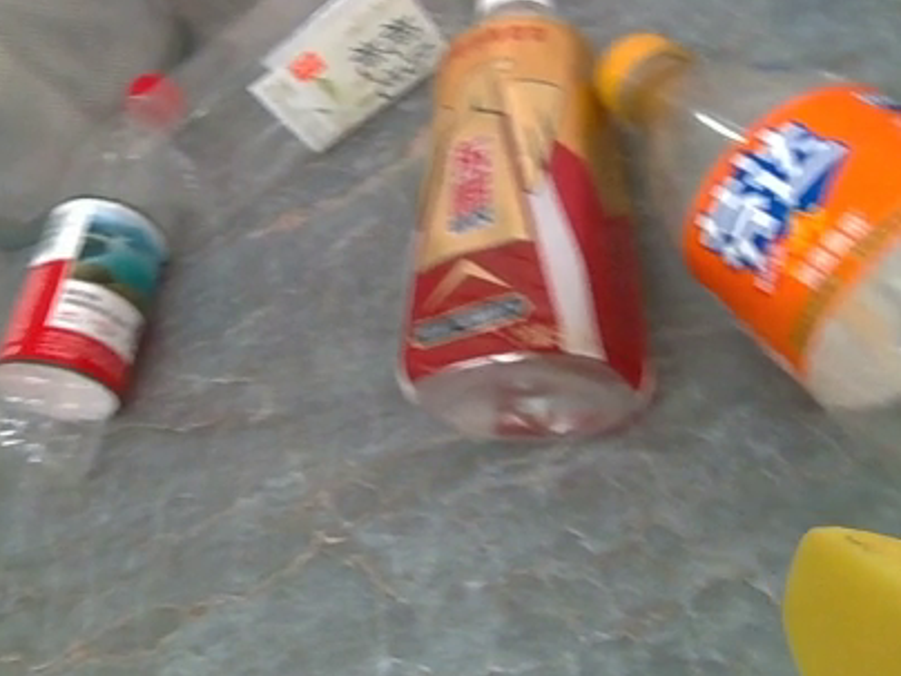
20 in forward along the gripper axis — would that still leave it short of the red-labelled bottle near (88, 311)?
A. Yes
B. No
B
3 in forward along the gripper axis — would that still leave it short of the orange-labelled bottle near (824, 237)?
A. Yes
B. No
A
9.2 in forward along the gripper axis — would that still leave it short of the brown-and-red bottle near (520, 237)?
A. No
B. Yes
A
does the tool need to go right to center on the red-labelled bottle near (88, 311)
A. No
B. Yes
A
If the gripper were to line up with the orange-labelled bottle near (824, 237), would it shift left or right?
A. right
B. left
A
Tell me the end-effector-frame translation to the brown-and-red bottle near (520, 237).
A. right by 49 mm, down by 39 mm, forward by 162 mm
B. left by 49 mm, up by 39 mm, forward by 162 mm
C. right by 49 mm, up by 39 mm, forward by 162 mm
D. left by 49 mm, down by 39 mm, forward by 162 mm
A
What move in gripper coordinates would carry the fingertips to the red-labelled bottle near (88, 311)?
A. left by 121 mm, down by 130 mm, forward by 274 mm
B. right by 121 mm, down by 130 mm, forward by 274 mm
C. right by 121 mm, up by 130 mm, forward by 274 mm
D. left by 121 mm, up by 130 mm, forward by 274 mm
A
